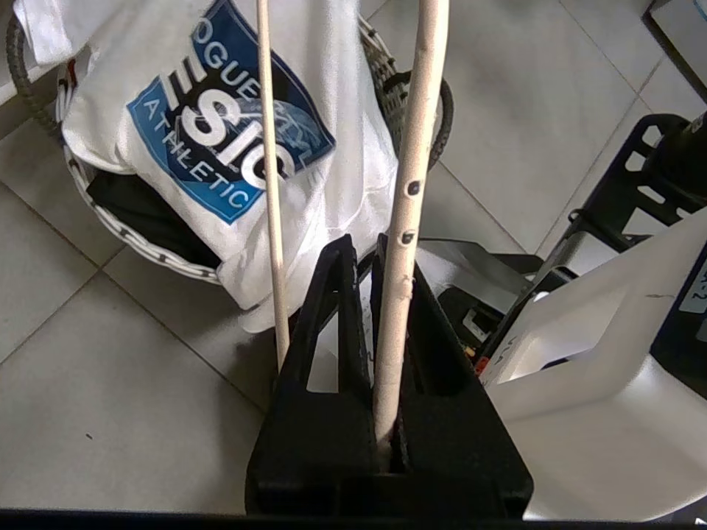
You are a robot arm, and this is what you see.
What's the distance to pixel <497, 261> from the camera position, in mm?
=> 736 mm
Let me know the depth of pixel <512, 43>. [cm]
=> 113 cm
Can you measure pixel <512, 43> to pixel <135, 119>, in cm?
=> 99 cm
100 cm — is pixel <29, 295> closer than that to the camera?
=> yes
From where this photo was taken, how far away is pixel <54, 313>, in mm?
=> 685 mm
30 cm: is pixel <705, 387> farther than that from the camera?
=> no
